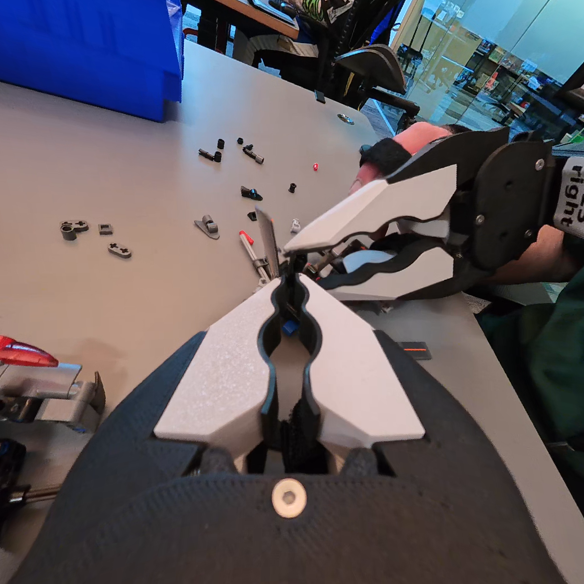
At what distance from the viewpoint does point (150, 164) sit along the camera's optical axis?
0.26 meters

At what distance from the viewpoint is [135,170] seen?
249 mm

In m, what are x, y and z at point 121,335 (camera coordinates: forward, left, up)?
(0.160, 0.100, -0.026)

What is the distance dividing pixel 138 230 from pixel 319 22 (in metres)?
1.86

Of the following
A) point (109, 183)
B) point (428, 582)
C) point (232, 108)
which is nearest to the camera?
point (428, 582)

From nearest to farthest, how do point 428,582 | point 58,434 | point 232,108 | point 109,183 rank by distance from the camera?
point 428,582, point 58,434, point 109,183, point 232,108

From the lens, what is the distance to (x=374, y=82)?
1.542ft

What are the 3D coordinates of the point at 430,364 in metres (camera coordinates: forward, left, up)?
(0.232, -0.117, -0.063)

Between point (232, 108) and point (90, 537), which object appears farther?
point (232, 108)

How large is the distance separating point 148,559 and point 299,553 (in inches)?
0.91

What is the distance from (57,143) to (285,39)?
160.2 centimetres

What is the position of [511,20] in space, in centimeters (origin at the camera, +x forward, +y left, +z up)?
(298.1, -223.4, 275.0)

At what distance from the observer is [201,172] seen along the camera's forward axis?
0.28 meters

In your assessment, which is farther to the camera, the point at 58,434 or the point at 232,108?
the point at 232,108

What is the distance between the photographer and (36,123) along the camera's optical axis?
0.24 meters

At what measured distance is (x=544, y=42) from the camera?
2861mm

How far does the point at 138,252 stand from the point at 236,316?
0.14 m

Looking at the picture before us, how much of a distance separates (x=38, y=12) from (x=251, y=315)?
31.3 cm

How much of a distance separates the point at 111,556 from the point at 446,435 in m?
0.07

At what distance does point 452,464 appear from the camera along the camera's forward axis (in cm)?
5.6

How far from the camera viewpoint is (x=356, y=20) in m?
1.45

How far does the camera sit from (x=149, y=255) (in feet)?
0.66

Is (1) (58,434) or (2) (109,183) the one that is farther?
(2) (109,183)
